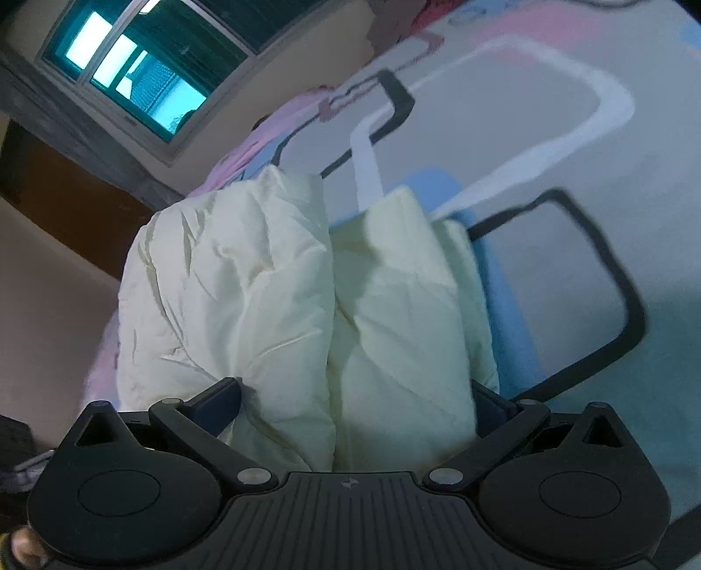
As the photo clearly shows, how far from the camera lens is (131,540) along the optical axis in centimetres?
3.2

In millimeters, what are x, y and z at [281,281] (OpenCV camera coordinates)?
(-27, -8, 126)

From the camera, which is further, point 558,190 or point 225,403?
point 558,190

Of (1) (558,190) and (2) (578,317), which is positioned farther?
(1) (558,190)

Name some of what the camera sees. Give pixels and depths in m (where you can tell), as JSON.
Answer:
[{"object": "garment", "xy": [272, 280], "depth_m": 0.129}, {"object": "bed", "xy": [570, 145], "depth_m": 0.165}, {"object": "window", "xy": [144, 65]}]

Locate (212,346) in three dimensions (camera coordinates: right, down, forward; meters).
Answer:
(-0.060, 0.019, 0.132)

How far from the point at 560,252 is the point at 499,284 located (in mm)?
39

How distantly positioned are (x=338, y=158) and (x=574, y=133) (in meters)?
0.267

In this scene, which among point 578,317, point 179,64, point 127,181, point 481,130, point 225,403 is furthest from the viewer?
point 127,181

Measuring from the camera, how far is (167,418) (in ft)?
0.235

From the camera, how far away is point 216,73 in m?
1.451

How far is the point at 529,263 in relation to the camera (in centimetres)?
15.5

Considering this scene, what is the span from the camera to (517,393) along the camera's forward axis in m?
0.130

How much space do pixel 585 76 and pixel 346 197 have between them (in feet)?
0.859

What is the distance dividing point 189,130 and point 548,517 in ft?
7.226

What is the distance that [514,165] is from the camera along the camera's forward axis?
190 mm

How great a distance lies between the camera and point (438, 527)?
1.68 inches

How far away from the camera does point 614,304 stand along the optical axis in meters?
0.115
